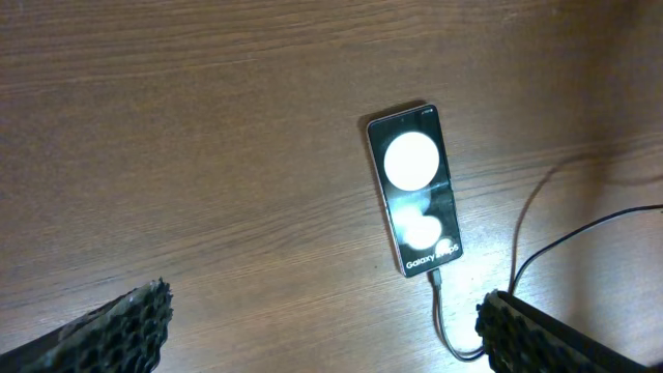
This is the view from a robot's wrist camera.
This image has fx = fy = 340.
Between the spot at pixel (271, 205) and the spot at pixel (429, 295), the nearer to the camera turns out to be the spot at pixel (271, 205).
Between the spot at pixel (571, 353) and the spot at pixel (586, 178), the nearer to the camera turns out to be the spot at pixel (571, 353).
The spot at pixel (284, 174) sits 30 centimeters from the camera.
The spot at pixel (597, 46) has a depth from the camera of 35 centimeters.
